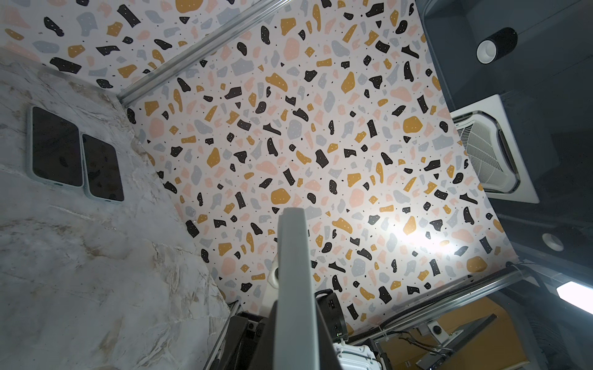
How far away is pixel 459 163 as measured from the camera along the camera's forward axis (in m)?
0.716

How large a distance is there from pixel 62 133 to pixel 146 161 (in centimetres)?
21.1

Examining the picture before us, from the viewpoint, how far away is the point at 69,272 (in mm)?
332

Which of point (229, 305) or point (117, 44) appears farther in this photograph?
point (229, 305)

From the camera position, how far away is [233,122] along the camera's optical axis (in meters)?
0.689

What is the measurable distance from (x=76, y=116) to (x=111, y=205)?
0.682 ft

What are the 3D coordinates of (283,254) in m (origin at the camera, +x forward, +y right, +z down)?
(0.082, -0.003, 0.022)

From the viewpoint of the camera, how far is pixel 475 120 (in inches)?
77.94

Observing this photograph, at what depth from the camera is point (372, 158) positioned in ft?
2.342

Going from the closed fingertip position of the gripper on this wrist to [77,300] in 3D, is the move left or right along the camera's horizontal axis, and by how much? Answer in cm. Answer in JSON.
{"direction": "left", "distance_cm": 33.7}

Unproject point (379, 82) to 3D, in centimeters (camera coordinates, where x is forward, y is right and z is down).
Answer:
(68.3, 28.7, -34.6)

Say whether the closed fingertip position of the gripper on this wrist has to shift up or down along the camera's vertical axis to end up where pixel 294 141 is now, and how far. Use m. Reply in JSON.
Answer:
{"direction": "up", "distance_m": 0.219}

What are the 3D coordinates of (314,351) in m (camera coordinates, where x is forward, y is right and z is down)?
(0.060, 0.006, 0.042)

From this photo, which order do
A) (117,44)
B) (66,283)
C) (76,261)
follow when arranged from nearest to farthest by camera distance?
(66,283), (76,261), (117,44)

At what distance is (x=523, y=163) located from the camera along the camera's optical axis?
178.0cm

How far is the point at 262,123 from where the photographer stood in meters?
0.692

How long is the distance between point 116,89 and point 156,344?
0.671 m

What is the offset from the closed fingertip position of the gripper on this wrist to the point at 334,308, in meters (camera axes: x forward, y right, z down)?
(0.211, 0.062, 0.105)

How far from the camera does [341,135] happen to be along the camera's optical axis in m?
0.704

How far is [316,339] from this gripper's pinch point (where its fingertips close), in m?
0.034

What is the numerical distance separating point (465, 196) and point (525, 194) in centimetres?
187.1

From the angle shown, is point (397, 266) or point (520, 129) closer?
point (397, 266)

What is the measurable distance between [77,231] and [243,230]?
0.422 meters

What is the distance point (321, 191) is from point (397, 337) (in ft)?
1.714

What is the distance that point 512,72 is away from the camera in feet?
7.183

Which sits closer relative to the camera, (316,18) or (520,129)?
(316,18)

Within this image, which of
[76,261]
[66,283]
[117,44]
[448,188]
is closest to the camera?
[66,283]
